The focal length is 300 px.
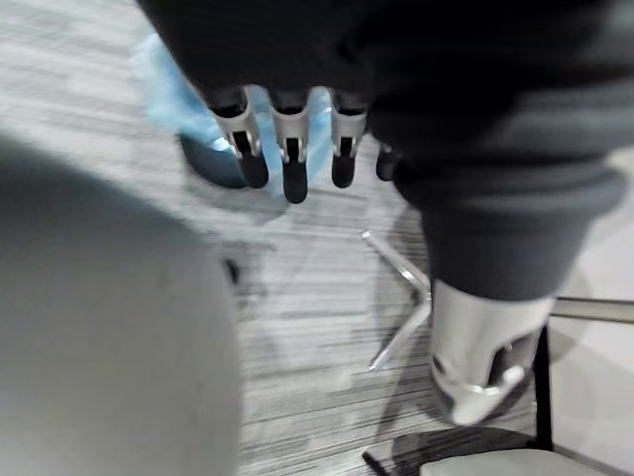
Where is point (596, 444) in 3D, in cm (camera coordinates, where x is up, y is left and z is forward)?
(-51.4, -69.9, 76.4)

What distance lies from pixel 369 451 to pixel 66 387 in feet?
2.48

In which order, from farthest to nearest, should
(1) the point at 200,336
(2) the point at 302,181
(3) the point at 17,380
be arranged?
(2) the point at 302,181 > (1) the point at 200,336 > (3) the point at 17,380

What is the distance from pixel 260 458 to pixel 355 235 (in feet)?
1.63

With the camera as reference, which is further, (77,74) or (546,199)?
(77,74)

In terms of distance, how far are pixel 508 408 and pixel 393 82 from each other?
1086 millimetres

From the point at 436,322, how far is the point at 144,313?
103mm

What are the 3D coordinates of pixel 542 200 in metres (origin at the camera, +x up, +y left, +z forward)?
(0.007, -0.032, 0.045)

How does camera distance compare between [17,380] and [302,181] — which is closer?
[17,380]

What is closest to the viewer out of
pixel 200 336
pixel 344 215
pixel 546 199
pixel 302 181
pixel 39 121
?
pixel 546 199

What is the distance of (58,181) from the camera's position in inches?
4.01

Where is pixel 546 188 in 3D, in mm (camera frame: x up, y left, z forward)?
(8, -32, 44)

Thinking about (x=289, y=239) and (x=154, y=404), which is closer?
(x=154, y=404)

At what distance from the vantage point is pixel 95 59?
0.50m

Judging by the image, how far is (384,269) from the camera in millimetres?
745

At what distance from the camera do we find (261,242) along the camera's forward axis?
0.61m

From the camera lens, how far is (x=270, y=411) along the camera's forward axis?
1.946 feet

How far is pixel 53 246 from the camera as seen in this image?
0.09 metres

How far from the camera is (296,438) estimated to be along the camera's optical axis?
0.61 metres

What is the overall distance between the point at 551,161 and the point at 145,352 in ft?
0.42

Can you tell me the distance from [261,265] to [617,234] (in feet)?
2.92

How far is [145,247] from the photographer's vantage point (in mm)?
119

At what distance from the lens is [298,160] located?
157 millimetres
